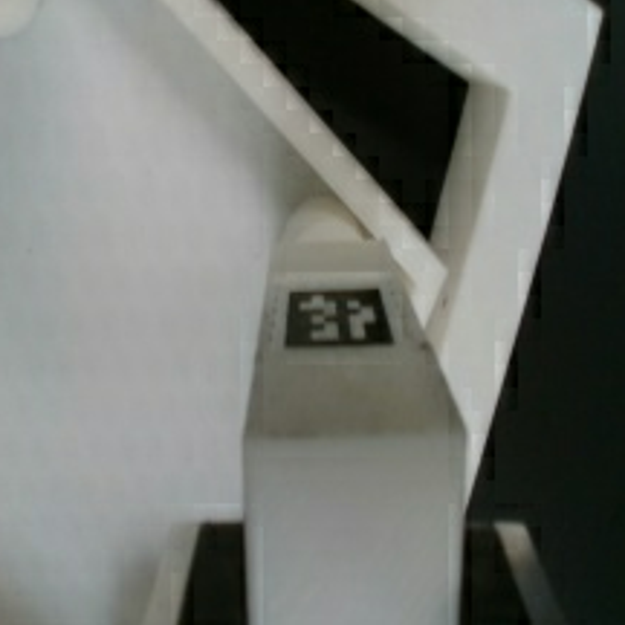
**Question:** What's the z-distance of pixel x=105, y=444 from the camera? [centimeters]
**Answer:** It's 16.2 cm away.

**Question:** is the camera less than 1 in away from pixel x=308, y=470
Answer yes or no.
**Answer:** No

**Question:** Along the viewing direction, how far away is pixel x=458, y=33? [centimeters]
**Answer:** I'd estimate 12.0 cm.

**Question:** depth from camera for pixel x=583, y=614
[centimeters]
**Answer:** Roughly 19.1 cm.

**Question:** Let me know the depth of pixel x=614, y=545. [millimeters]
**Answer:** 186 mm, roughly.

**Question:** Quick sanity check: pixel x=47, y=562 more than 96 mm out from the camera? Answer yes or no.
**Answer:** Yes

